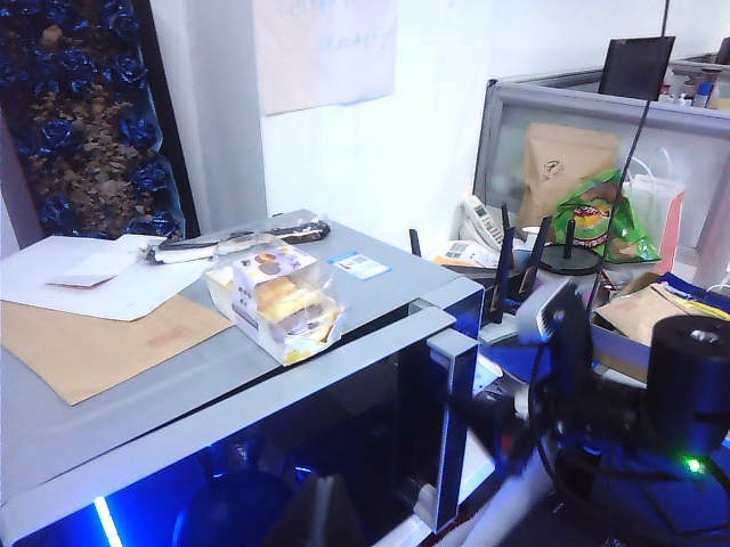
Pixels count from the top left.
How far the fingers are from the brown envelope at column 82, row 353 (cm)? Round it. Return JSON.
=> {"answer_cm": 39}
